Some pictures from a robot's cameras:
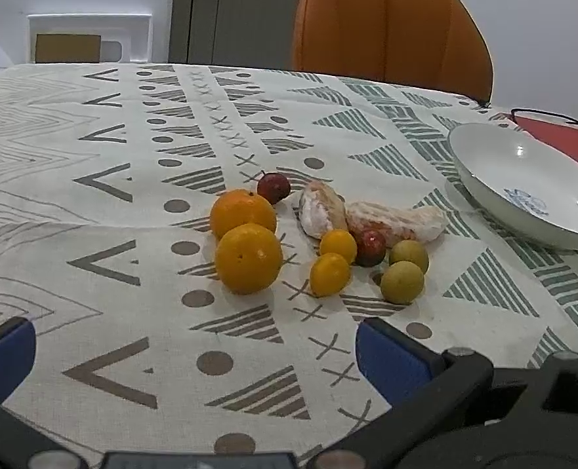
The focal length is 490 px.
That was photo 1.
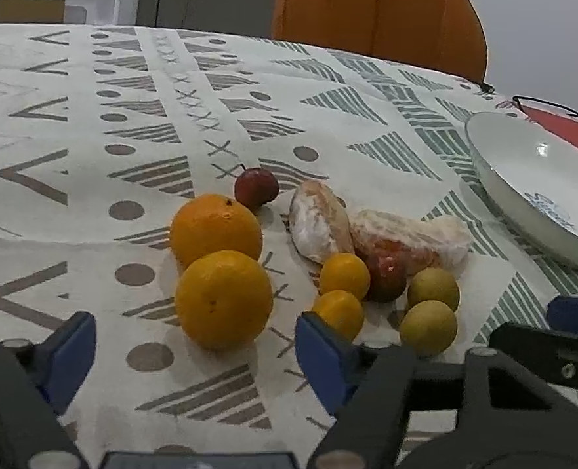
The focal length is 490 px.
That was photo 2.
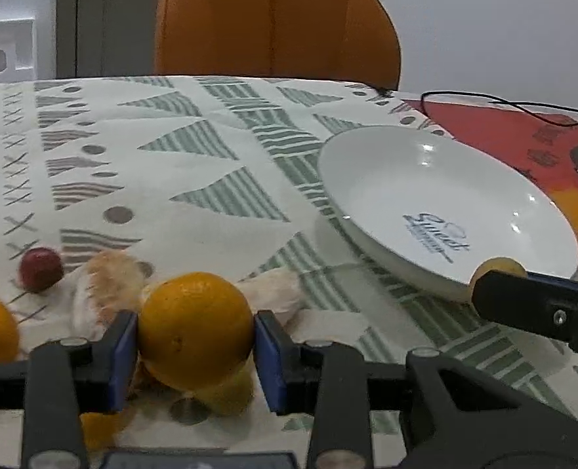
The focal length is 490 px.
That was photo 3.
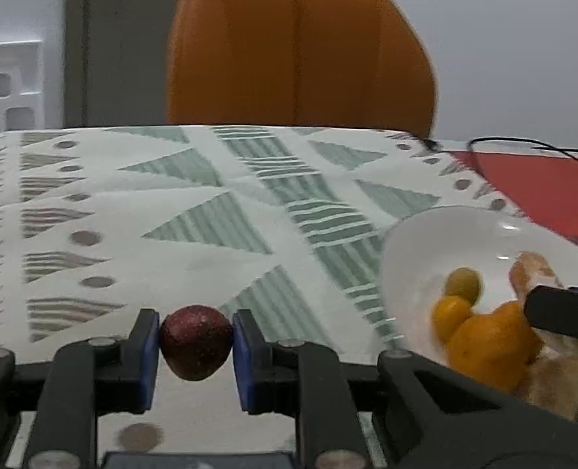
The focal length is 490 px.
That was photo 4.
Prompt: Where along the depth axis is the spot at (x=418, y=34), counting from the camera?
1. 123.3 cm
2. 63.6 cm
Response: 1. 123.3 cm

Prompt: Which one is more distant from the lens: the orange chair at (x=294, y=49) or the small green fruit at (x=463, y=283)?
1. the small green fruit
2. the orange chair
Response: 2. the orange chair

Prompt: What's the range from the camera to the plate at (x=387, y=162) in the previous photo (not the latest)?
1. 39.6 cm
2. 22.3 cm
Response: 1. 39.6 cm

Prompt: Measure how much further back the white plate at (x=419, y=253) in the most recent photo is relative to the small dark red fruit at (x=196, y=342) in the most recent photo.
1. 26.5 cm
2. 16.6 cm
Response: 2. 16.6 cm

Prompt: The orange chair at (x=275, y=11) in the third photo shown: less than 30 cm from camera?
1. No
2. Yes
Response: 1. No

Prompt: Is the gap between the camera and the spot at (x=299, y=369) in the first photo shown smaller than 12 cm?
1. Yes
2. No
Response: 2. No

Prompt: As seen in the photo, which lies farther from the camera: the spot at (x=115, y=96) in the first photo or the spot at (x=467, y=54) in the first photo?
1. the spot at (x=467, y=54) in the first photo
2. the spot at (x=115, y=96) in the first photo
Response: 1. the spot at (x=467, y=54) in the first photo

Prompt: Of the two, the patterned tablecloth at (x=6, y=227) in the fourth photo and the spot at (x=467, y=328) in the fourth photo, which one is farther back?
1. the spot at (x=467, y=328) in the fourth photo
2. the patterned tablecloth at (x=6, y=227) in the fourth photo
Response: 2. the patterned tablecloth at (x=6, y=227) in the fourth photo

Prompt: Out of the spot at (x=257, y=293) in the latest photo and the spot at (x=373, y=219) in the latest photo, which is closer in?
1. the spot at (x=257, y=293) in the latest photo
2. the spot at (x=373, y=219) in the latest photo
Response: 1. the spot at (x=257, y=293) in the latest photo

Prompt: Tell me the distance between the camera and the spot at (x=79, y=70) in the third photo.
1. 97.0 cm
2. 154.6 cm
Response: 2. 154.6 cm

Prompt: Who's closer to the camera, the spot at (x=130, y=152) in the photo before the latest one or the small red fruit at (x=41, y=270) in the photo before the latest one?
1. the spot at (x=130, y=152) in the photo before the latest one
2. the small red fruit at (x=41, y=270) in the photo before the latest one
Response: 2. the small red fruit at (x=41, y=270) in the photo before the latest one

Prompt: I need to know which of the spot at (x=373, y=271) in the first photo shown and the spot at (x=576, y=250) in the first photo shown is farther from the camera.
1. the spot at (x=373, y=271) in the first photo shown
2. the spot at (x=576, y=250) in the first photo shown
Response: 2. the spot at (x=576, y=250) in the first photo shown

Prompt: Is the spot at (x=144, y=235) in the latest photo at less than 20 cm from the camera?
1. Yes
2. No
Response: 2. No

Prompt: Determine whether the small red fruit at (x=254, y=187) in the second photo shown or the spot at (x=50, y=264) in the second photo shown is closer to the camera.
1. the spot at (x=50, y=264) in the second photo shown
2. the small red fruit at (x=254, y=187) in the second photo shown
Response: 1. the spot at (x=50, y=264) in the second photo shown

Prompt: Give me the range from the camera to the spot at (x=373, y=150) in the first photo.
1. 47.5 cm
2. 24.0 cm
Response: 1. 47.5 cm

